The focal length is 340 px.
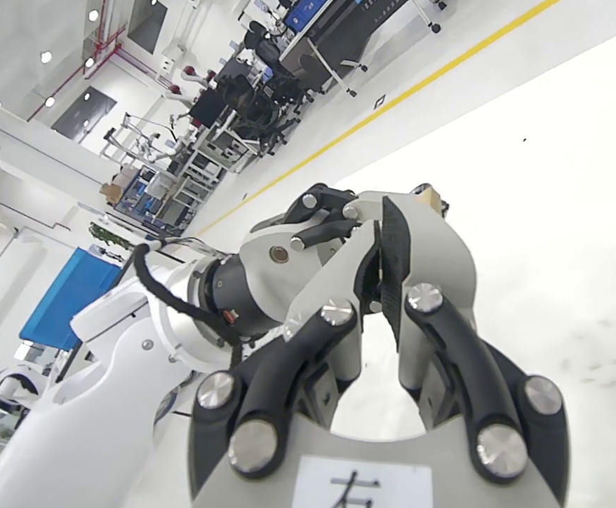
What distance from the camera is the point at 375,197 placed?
17.9 centimetres

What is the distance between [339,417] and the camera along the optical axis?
39.6 centimetres

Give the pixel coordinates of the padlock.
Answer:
(430,195)

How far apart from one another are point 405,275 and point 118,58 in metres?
7.709

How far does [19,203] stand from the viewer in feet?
17.190

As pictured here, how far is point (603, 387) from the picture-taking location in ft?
0.620

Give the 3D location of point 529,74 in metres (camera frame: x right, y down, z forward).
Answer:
(0.963, -0.783, 1.251)

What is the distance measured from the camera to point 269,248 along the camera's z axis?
0.204m

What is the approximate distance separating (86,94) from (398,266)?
7.497 m

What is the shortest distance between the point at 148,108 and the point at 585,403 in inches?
284.82

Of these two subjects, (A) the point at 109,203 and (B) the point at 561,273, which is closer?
(B) the point at 561,273

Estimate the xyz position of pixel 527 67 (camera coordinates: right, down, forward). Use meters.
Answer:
(0.979, -0.832, 1.276)

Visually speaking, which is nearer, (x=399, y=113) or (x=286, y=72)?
(x=399, y=113)

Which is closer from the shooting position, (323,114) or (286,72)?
(323,114)

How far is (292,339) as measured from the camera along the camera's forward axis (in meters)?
0.084

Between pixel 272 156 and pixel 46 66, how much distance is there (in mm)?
3570

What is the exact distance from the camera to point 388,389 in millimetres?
349

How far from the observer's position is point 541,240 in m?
0.260
